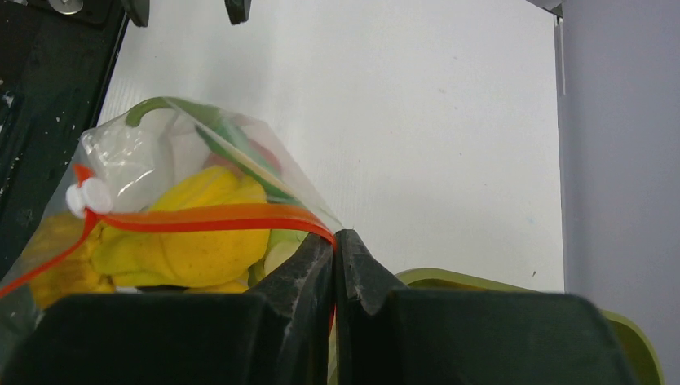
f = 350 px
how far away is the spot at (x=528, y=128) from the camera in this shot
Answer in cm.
about 62.2 centimetres
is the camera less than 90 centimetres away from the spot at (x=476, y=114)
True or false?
true
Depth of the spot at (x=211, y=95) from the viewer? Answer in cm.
about 41.5 centimetres
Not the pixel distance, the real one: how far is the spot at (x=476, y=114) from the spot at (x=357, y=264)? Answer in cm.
about 54.8 centimetres
